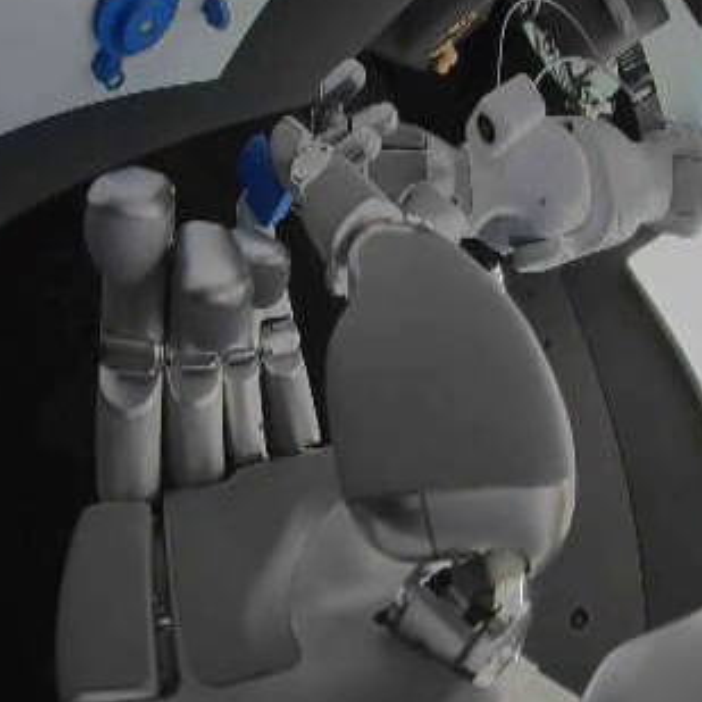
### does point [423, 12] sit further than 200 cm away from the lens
No.

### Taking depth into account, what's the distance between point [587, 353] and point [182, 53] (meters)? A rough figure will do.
Around 2.65 m, point to point.

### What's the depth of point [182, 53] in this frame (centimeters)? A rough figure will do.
Its depth is about 19 cm.

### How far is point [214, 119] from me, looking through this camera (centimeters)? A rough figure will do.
It's about 36 cm away.

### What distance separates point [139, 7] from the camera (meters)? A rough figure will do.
Maybe 0.10 m.

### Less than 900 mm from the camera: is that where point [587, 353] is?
No.

